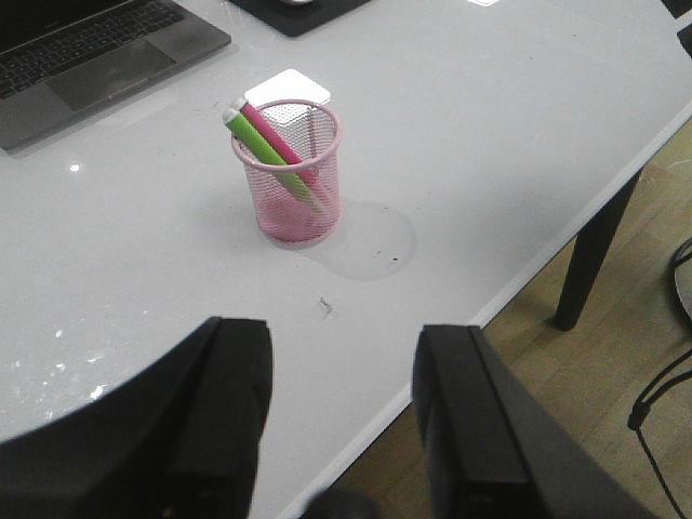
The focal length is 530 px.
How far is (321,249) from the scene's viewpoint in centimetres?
47.7

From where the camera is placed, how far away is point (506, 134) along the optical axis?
56.4cm

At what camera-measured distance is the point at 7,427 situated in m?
0.383

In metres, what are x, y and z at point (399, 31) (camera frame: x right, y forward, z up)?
(0.070, 0.705, 0.269)

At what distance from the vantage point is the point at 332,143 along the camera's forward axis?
0.419 m

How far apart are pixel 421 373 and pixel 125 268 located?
0.419 meters

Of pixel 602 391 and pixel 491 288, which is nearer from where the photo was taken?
pixel 491 288

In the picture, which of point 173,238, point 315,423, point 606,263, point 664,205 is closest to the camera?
point 315,423

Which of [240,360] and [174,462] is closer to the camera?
[174,462]

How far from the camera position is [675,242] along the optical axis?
1.438 m

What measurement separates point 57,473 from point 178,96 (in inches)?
24.52

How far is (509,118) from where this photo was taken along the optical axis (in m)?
0.581

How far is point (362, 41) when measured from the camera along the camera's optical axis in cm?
69.3

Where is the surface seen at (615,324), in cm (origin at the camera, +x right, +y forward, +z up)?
(64.5, 128.2, -21.5)

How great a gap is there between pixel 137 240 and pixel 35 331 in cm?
11.1

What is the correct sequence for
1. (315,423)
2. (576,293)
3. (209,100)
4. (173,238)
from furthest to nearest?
(576,293) → (209,100) → (173,238) → (315,423)

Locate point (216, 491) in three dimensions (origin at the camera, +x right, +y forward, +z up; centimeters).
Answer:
(-1.8, 7.3, -3.5)

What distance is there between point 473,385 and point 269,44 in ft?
2.218

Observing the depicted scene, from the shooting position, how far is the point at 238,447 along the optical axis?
79mm

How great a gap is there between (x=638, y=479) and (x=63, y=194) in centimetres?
113.8

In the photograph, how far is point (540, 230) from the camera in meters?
0.479

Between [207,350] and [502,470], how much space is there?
0.184ft

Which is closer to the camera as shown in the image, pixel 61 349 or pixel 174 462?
pixel 174 462
